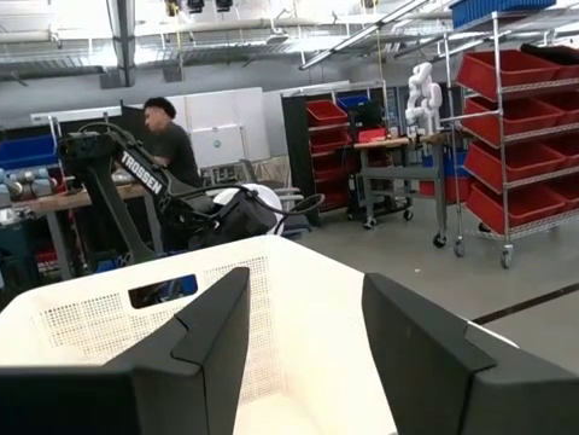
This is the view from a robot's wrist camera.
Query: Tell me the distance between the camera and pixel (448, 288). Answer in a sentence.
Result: Looking through the camera, pixel (448, 288) is about 2.80 metres away.
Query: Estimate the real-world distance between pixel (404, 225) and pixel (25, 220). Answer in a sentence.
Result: In the real scene, pixel (404, 225) and pixel (25, 220) are separated by 3.72 metres, point to point.
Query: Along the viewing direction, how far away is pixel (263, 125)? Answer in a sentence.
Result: The camera depth at pixel (263, 125) is 5.66 metres.
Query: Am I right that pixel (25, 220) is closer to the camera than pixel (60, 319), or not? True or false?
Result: false
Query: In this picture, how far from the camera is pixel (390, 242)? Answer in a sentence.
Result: Along the camera's viewing axis, pixel (390, 242) is 4.05 metres out.
